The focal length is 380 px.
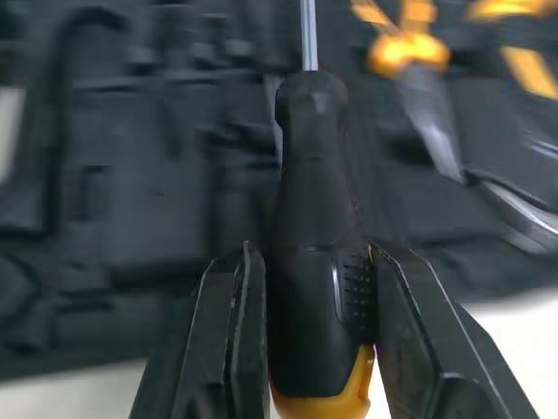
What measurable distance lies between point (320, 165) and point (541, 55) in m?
0.194

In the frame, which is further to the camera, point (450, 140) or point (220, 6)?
point (220, 6)

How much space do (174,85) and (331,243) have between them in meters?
0.159

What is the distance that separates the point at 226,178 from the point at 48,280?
8.8 centimetres

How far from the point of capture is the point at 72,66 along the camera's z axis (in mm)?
212

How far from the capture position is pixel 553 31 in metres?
0.218

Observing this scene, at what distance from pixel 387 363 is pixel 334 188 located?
41mm

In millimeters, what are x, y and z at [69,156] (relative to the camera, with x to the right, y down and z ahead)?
(-104, -26, 188)

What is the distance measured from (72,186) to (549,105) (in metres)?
0.244

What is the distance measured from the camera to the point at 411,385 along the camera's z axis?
0.207 feet

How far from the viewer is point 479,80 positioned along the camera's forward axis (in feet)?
0.652

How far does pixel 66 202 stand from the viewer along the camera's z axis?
0.177 m

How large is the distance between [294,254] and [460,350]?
3.8 centimetres

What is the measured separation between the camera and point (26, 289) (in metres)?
0.155

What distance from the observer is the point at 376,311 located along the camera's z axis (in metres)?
0.082

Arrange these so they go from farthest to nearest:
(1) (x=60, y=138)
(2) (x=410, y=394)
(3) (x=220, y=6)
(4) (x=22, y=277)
(3) (x=220, y=6), (1) (x=60, y=138), (4) (x=22, y=277), (2) (x=410, y=394)

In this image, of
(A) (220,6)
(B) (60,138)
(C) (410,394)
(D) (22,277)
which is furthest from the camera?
(A) (220,6)

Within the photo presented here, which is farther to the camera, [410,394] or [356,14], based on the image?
[356,14]

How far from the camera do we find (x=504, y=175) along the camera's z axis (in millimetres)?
173

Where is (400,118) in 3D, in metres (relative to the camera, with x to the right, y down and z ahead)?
(0.063, -0.047, 0.191)

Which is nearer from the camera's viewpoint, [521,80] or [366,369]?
[366,369]

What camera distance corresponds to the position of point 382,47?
0.208 metres

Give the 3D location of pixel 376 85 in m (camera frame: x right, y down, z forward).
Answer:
(0.052, -0.066, 0.200)
